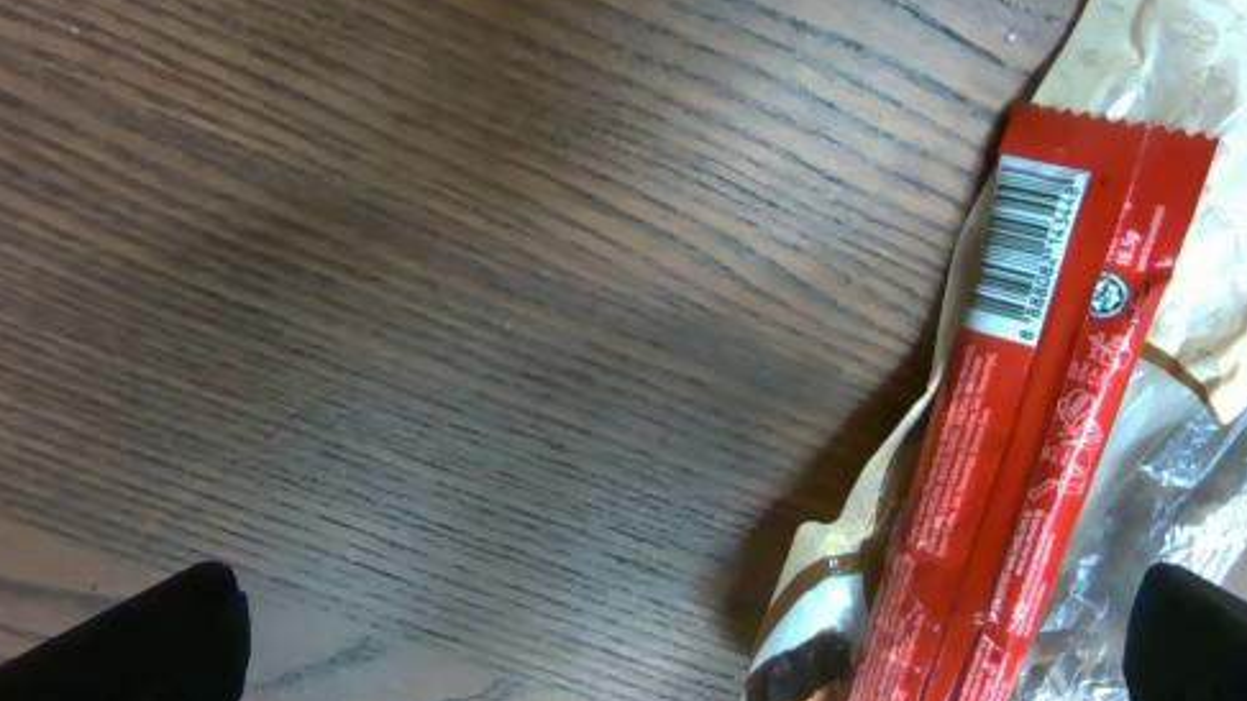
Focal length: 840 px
Query: Suppose another picture is butted against this photo's left edge. Is the red bar wrapper nearer that shared border than the opposite edge?
Result: No
Query: From the viewpoint of someone looking out from the camera, is the red bar wrapper on their left or right?
Result: Right
